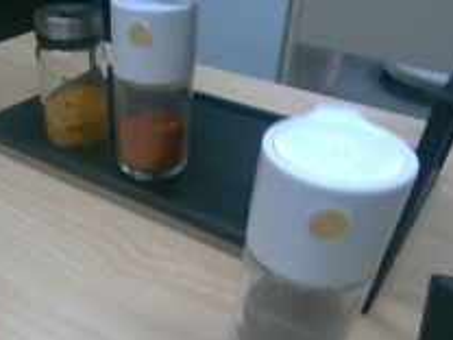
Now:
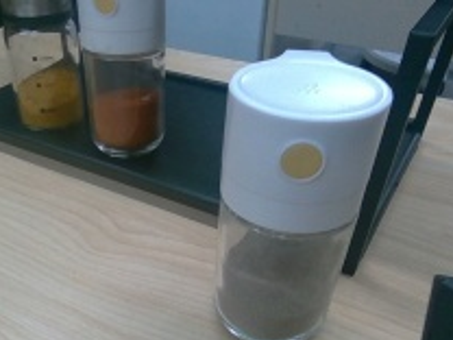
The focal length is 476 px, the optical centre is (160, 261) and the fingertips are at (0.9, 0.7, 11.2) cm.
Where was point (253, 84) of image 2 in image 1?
[285, 146]
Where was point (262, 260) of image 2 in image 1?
[283, 303]
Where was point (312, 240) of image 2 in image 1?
[332, 293]
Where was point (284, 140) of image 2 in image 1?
[313, 204]
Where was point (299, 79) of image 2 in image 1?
[330, 143]
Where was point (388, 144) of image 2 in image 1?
[411, 202]
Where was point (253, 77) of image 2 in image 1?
[286, 138]
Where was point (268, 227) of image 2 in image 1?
[291, 278]
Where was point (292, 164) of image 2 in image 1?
[319, 226]
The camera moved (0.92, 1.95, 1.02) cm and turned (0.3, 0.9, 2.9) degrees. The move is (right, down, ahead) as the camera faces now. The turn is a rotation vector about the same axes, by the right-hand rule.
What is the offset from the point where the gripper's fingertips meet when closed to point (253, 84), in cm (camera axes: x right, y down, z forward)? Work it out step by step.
In image 1: (285, 146)
Lens distortion: small
Without the rotation = (285, 146) rotated by (-0.3, -0.9, -2.9) degrees = (271, 143)
Disparity in y = 143 − 84 = 59 px
Pixels from centre = 143 − 261 = -118 px
Depth = (focal length × move down − pixels from centre × move ahead) / disparity = (476 × 1.95 − (-118) × 1.02) / 59 = (928.2 − (-120.36)) / 59 = 1048.56 / 59 = 17.8 cm
Right of the camera = (x − centre x) × depth / focal length = (253 − 160) × 17.8 / 476 = 3.5 cm
Down from the camera = (y − centre y) × depth / focal length = (84 − 261) × 17.8 / 476 = -6.6 cm
From the fingertips = (right, down, depth) − fingertips = (3.5, -6.6, 17.8) − (0.9, 0.7, 11.2) = (2.6, -7.3, 6.6) cm
Would the fingertips close on that exact spot? no
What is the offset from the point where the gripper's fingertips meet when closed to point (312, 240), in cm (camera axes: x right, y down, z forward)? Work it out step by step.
In image 1: (332, 293)
Lens distortion: small
Without the rotation = (332, 293) rotated by (-0.3, -0.9, -2.9) degrees = (325, 287)
Disparity in y = 287 − 240 = 47 px
Pixels from centre = 287 − 261 = 26 px
Depth = (focal length × move down − pixels from centre × move ahead) / disparity = (476 × 1.95 − 26 × 1.02) / 47 = (928.2 − 26.52) / 47 = 901.68 / 47 = 19.2 cm
Right of the camera = (x − centre x) × depth / focal length = (312 − 160) × 19.2 / 476 = 6.1 cm
Down from the camera = (y − centre y) × depth / focal length = (240 − 261) × 19.2 / 476 = -0.8 cm
From the fingertips = (right, down, depth) − fingertips = (6.1, -0.8, 19.2) − (0.9, 0.7, 11.2) = (5.2, -1.5, 8.0) cm
Would the fingertips close on that exact spot? no
